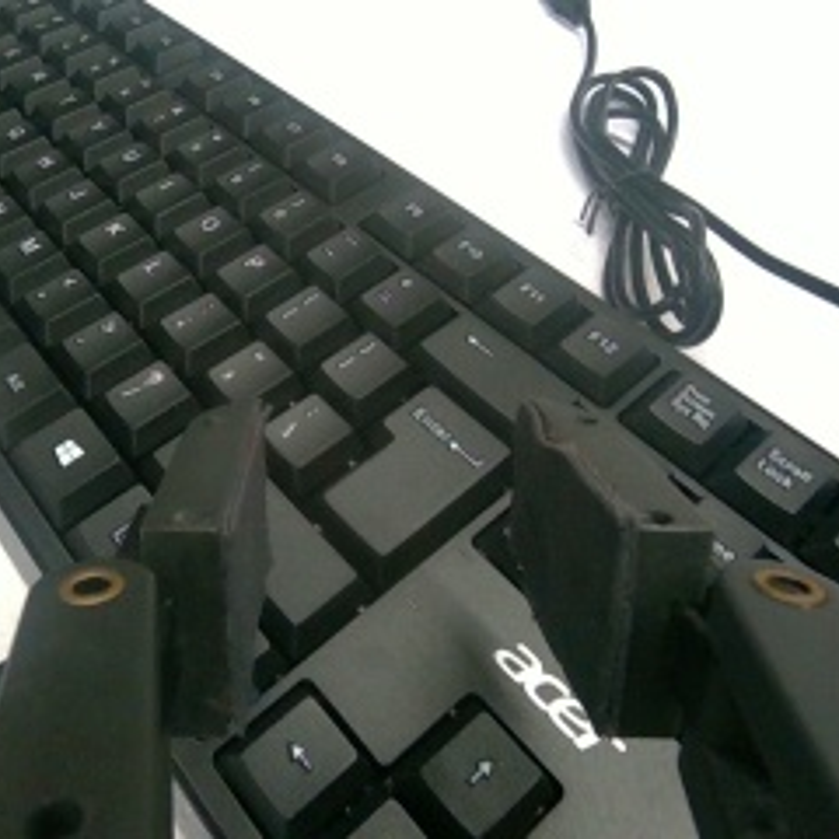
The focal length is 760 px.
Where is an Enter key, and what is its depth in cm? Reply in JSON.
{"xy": [431, 480], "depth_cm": 14.0}
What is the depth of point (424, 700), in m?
0.121
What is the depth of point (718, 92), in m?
0.259
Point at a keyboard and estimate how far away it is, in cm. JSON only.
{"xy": [138, 246], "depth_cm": 18.3}
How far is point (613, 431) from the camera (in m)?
0.089
